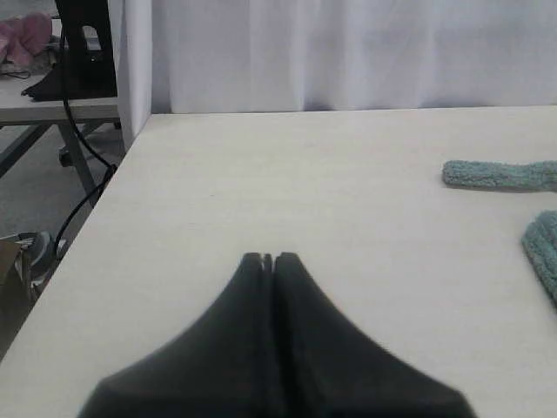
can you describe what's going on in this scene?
a pale table takes up most of the view, with two rolled or folded fuzzy blue-green cloths near its right side and the dark gripper jaws at the bottom. a light curtain hangs behind it. off to the left there's another table with a black object and a pink cloth on it, plus a dark cable hanging down.
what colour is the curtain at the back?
the curtain is white.
I need to know which is nearer the camera, the spot at (169, 257) or the spot at (268, 24).
The spot at (169, 257).
Guess how far the spot at (501, 174) is from the lens. Round it.
0.47 metres.
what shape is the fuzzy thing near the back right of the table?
long and thin, like a roll
how far between the spot at (501, 174) and the spot at (359, 317)
Round it.
0.25 metres.
